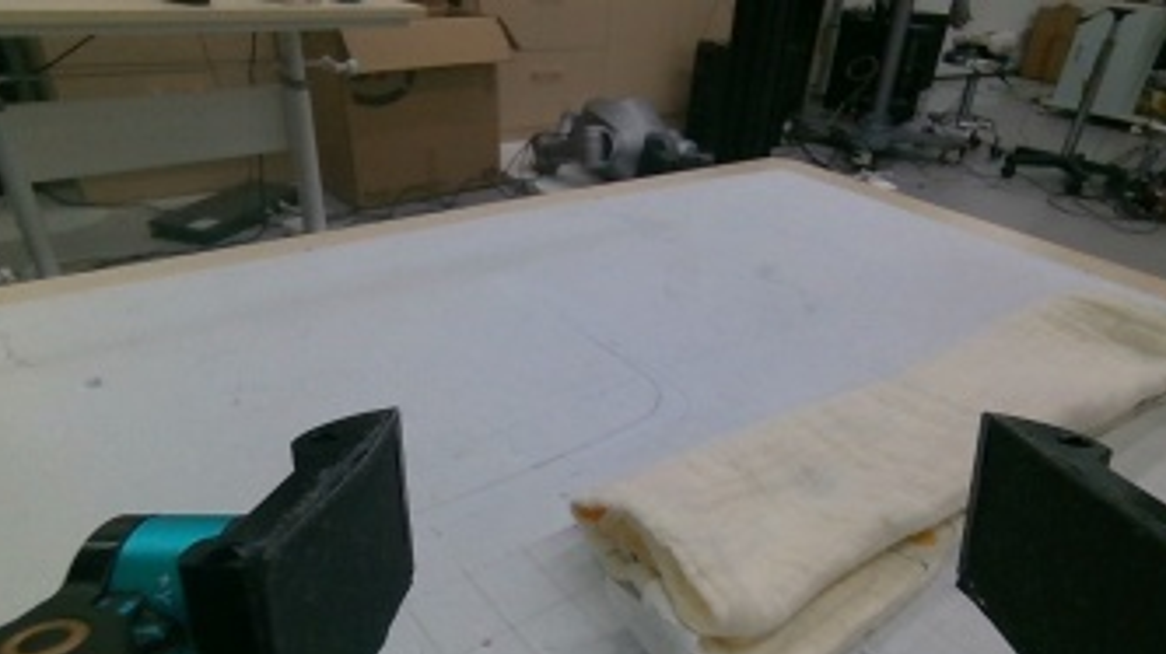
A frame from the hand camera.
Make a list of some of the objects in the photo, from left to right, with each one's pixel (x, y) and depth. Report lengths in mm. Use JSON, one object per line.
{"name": "brown cardboard box", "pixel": [421, 113], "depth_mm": 2314}
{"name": "office chair", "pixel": [961, 120], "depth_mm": 3753}
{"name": "brown cardboard box", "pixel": [1052, 33], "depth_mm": 4036}

